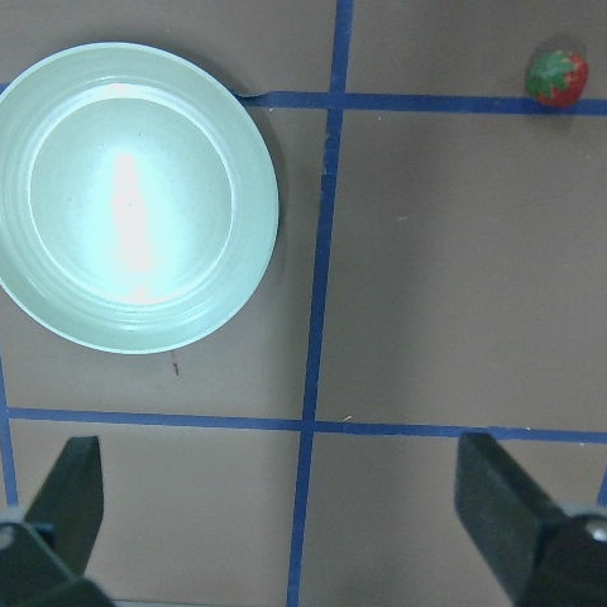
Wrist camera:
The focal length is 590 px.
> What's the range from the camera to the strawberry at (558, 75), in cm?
33.3 cm
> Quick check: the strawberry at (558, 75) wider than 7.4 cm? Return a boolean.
false
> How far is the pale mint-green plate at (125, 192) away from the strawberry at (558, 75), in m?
0.266 m
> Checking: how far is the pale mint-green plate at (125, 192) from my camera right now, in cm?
38.8 cm
